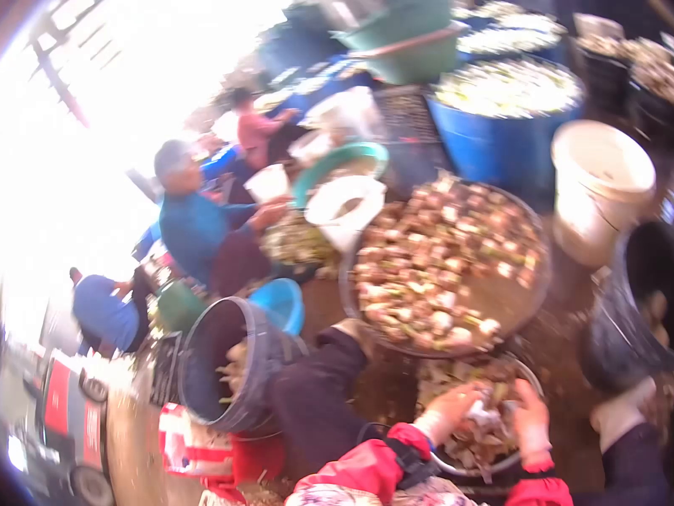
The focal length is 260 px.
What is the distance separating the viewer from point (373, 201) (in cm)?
92.4

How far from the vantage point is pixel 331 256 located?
3.825ft

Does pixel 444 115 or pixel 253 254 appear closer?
pixel 444 115

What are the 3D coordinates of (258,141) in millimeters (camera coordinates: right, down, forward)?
(-636, -879, 1875)

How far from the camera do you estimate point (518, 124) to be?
577 mm

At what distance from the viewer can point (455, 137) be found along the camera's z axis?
82.8 cm

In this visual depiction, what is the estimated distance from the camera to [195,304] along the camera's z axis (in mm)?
1374

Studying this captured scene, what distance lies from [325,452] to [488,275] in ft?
1.88

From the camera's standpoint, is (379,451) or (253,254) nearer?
(379,451)

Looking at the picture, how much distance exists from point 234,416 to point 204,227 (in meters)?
0.92

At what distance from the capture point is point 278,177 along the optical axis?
5.408 feet

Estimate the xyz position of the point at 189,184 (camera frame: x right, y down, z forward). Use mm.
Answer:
(-649, -301, 988)

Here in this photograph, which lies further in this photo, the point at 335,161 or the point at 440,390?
the point at 335,161

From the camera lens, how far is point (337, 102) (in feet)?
5.94

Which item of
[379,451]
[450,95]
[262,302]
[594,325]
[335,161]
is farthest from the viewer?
[335,161]

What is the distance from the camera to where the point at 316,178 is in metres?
1.56

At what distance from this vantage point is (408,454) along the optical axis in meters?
0.31

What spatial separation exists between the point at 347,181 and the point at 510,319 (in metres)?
0.85

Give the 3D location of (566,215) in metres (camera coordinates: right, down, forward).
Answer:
(0.664, -0.117, 0.538)

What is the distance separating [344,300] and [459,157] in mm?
700

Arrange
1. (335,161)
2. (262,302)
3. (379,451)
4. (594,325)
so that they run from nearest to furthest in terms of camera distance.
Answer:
(379,451) < (594,325) < (262,302) < (335,161)

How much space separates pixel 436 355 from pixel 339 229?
0.52 m

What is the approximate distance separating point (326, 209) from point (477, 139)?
649 mm
